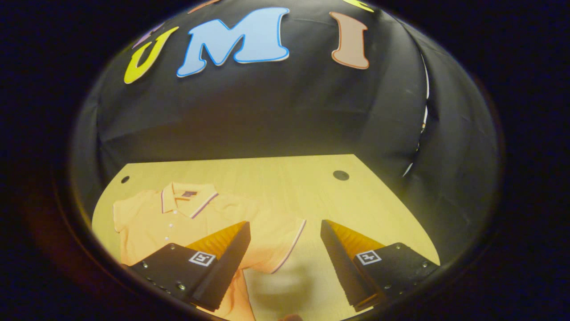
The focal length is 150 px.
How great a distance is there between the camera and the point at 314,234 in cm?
24.4

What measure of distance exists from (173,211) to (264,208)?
8.91 inches

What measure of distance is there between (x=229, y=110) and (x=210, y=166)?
213 mm

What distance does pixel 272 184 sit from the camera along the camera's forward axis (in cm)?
37.3

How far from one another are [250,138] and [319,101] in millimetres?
253

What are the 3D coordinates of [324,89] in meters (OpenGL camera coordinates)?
(0.118, 0.257, -0.364)

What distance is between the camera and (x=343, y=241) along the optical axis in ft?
0.316

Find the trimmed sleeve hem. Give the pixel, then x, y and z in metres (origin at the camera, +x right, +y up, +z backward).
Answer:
[292,245], at (0.014, -0.168, -0.221)

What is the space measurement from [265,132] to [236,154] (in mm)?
131

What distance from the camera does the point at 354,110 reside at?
0.423 metres

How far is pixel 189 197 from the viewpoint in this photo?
11.66 inches

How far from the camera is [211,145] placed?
16.90 inches

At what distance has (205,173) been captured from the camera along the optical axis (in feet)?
1.288

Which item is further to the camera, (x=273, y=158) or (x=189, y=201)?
(x=273, y=158)

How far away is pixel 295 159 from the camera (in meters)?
0.489

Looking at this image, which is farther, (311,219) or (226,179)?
(226,179)

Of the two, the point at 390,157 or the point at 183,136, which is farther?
the point at 390,157

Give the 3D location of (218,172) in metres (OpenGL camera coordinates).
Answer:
(-0.206, -0.027, -0.405)
